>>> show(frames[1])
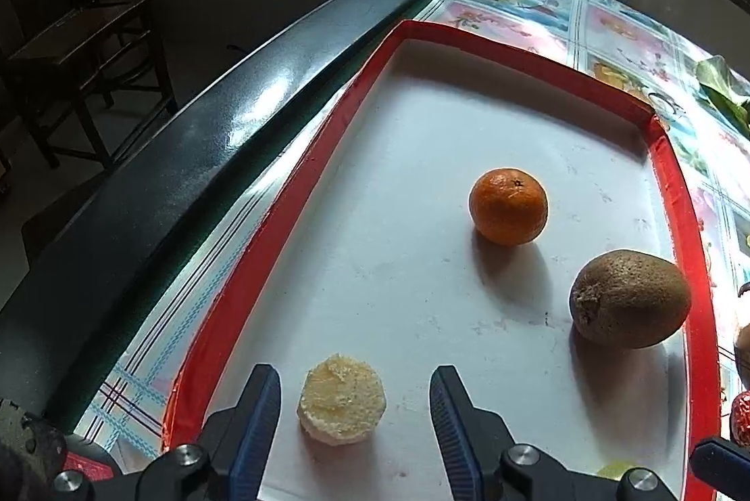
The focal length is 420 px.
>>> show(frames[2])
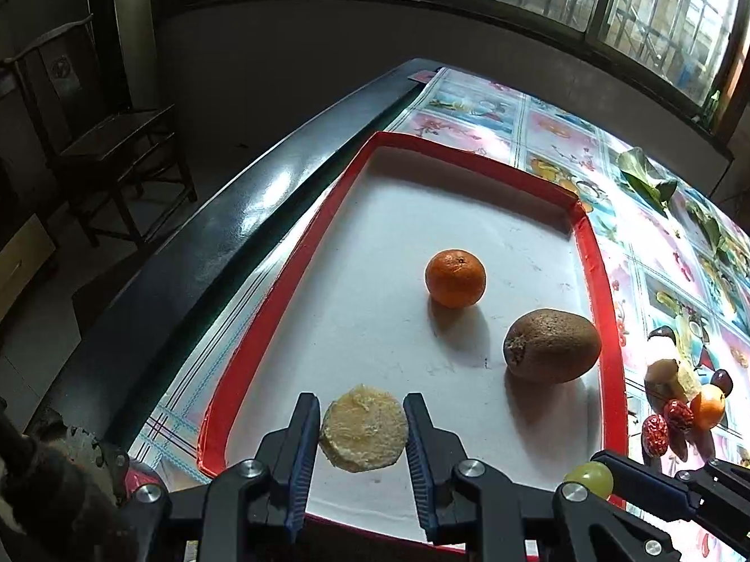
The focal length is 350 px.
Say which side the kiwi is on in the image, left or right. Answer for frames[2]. right
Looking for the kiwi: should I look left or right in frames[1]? right
